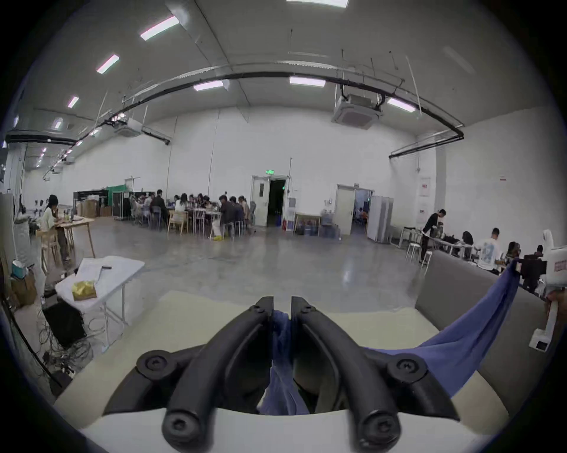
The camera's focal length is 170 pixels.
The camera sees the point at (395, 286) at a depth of 257 centimetres.
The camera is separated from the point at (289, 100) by 561 centimetres.
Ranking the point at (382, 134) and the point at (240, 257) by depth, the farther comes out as the point at (382, 134).
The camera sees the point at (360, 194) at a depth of 735 centimetres.
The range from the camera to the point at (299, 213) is 688 centimetres.
